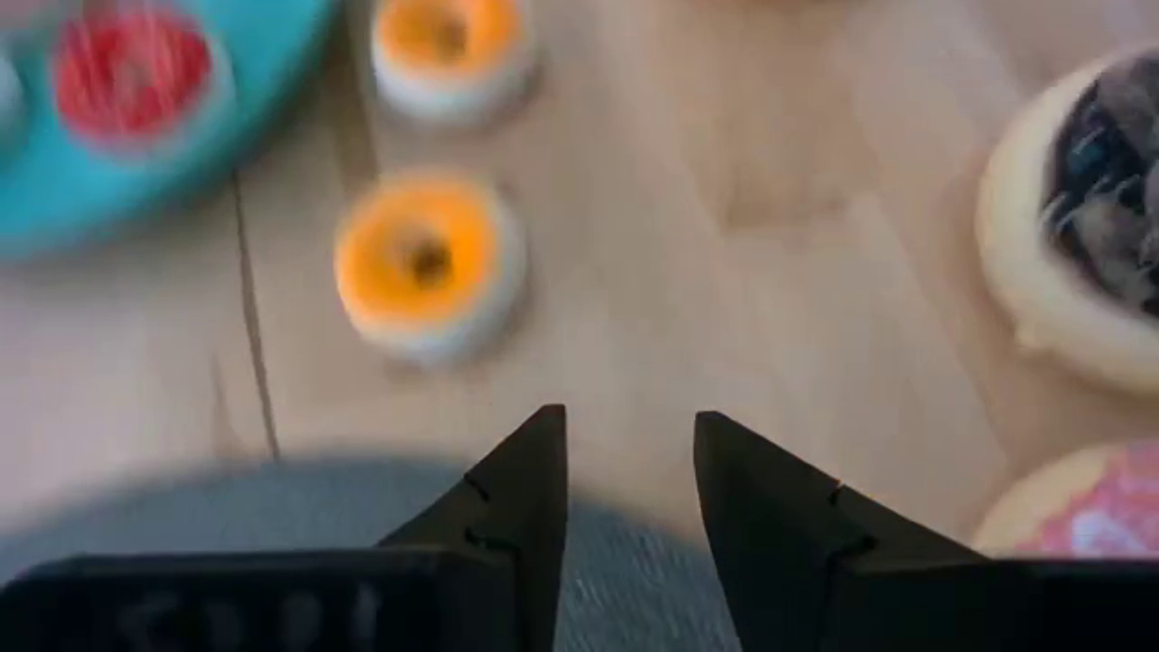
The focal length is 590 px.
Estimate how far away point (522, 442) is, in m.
0.09
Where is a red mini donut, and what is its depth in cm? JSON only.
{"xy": [134, 55], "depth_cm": 18.7}
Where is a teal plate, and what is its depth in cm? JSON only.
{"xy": [75, 191], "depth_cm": 18.2}
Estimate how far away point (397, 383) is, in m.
0.17
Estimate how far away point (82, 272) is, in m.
0.20
